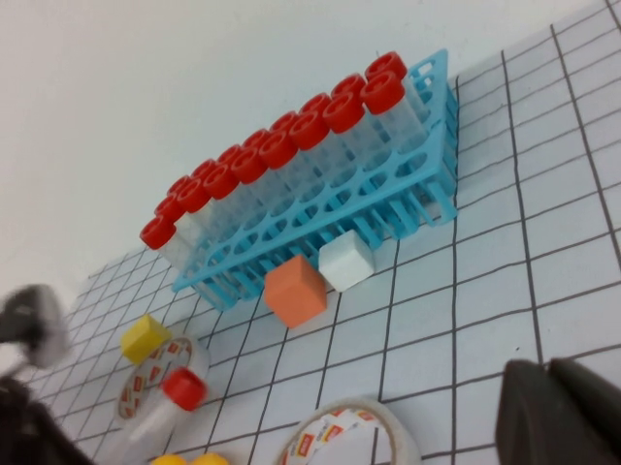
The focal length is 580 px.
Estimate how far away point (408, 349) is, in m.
0.353
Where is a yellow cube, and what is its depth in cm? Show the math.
Location: (146, 335)
Edge pixels: (130, 326), (154, 351)
Apparent size = sqrt((154 - 130)**2 + (351 - 326)**2) = 35 px
Actual size ~ 3.2 cm
Distance = focal length * actual size / apparent size = 580 * 3.2 / 35 = 53.0 cm
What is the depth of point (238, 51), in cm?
59.8
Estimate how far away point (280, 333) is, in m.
0.445
